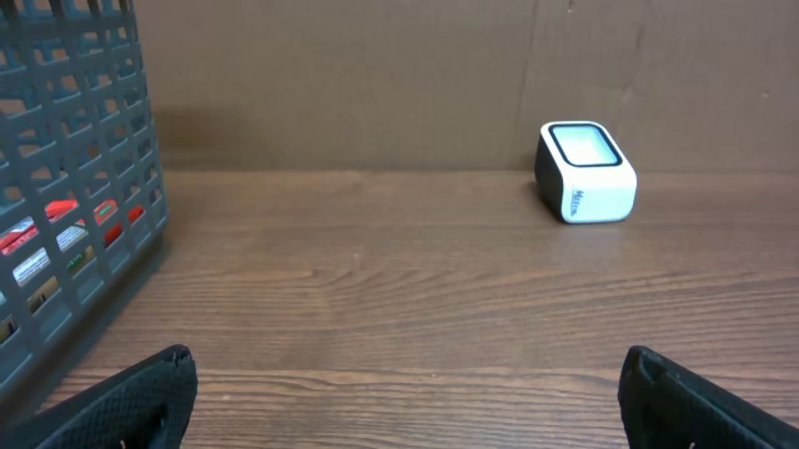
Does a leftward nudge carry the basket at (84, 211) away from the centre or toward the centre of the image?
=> away from the centre
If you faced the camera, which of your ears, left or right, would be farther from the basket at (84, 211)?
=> left
